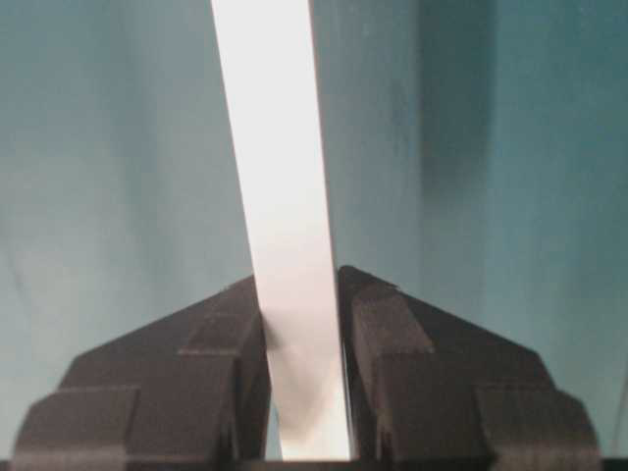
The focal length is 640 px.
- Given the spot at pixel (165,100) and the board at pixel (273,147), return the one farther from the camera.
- The spot at pixel (165,100).
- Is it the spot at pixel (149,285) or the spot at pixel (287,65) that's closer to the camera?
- The spot at pixel (287,65).
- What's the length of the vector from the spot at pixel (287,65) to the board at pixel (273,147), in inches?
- Approx. 0.6 inches.
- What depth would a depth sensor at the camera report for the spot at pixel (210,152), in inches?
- Approx. 12.2 inches.
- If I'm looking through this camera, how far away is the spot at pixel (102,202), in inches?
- Approx. 12.7 inches.
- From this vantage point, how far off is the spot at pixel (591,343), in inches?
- Approx. 13.8 inches.
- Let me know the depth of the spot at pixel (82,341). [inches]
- Approx. 14.3 inches.
